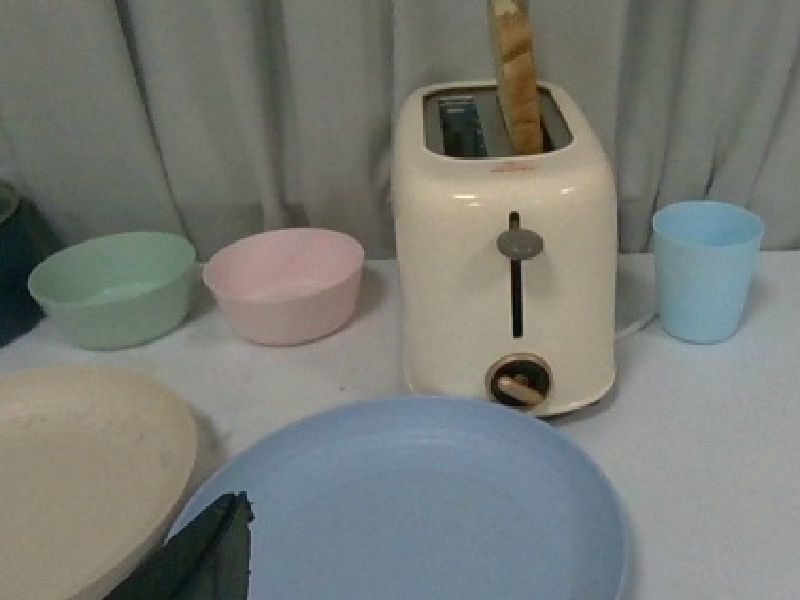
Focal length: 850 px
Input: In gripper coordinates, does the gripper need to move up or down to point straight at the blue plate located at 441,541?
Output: down
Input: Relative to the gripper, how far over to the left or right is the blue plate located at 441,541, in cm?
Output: left by 3.5
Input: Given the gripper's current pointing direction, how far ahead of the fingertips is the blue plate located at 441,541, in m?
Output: 0.243
